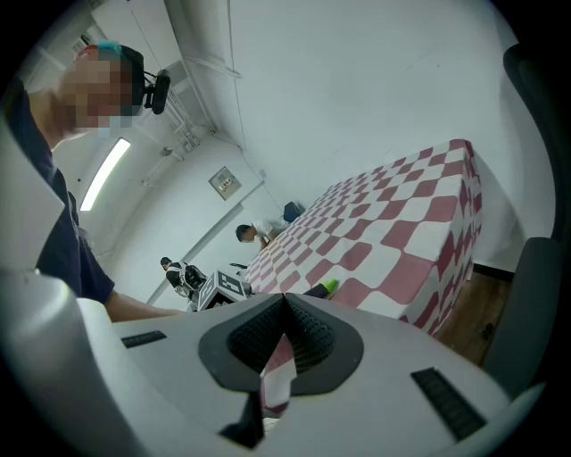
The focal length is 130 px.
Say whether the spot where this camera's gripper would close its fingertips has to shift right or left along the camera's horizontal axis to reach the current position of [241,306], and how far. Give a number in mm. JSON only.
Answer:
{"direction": "left", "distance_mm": 24}

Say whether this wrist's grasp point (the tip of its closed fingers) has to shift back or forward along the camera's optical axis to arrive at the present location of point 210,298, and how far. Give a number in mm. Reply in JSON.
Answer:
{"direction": "forward", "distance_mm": 76}

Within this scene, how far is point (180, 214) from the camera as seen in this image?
240.0cm

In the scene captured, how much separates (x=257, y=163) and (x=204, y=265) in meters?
2.398

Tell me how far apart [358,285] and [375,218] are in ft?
0.721

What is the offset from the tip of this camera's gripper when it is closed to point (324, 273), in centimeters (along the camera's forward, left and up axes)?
(23.2, -10.9, -7.1)

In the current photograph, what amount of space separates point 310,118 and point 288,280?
952mm

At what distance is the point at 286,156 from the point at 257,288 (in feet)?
4.431

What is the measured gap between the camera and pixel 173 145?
1.863 meters

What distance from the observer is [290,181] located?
1.881m

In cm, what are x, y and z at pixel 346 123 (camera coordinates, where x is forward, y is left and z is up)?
(58.5, -32.7, 55.4)

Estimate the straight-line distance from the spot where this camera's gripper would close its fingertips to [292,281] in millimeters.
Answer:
336

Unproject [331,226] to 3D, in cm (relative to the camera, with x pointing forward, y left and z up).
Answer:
(53.2, -18.6, 0.1)

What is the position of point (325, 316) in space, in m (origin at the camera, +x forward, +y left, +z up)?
(0.068, -0.023, -0.052)

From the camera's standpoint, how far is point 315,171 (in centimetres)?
121.4

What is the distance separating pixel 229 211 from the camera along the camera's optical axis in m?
2.635

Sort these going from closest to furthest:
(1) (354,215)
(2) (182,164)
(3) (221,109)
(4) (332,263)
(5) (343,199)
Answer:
(4) (332,263)
(1) (354,215)
(5) (343,199)
(3) (221,109)
(2) (182,164)

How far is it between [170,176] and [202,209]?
1063mm

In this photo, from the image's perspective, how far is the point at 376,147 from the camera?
558 mm

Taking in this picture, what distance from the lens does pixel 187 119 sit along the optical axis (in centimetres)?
161.0

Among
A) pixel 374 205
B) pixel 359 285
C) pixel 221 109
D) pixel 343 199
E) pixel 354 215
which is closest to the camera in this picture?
pixel 359 285

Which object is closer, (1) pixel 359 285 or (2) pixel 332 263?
(1) pixel 359 285

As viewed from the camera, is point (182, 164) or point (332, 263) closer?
point (332, 263)

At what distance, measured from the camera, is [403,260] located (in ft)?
0.633

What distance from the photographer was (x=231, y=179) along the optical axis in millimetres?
2557

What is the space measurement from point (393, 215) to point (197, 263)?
3.288 metres
